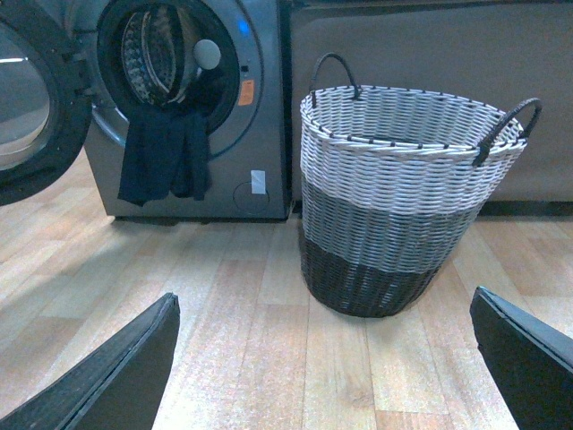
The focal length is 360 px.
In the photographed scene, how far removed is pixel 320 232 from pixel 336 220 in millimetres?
61

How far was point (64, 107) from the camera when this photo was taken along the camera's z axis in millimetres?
841

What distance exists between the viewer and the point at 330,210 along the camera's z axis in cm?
70.2

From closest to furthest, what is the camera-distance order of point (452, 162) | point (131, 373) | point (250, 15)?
1. point (131, 373)
2. point (452, 162)
3. point (250, 15)

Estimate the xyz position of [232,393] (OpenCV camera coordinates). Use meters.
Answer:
(-0.102, 0.327, 0.665)

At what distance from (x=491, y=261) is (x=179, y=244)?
2.975ft

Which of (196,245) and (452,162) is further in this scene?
(196,245)

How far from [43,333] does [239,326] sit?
1.483 ft

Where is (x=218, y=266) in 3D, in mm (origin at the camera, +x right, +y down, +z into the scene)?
(-192, 132, 996)

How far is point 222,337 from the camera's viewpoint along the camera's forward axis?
2.585ft

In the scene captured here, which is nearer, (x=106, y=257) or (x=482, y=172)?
(x=482, y=172)

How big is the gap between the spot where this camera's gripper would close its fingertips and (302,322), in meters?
0.754

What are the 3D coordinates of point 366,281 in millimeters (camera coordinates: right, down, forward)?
(167, 131, 749)

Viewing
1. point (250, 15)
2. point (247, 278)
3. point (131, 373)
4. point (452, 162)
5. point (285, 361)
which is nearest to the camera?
point (131, 373)

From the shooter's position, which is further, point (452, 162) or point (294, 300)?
point (294, 300)

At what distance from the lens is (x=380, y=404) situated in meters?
0.643

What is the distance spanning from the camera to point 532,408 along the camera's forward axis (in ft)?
0.263

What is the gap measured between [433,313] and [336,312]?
229 millimetres

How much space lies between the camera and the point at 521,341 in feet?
0.268

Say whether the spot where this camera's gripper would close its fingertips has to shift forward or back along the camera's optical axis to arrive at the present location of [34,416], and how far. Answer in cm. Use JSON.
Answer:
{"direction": "back", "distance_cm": 4.2}

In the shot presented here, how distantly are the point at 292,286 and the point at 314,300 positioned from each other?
0.257 ft

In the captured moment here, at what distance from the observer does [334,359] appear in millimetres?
732

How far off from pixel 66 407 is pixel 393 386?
0.718 m

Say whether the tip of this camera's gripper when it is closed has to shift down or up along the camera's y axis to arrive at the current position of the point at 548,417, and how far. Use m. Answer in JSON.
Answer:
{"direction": "down", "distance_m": 0.020}

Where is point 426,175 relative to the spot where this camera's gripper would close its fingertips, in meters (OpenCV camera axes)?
(0.225, -0.096, 0.492)

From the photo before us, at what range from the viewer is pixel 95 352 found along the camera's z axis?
73 mm

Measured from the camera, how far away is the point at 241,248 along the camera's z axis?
1.063 meters
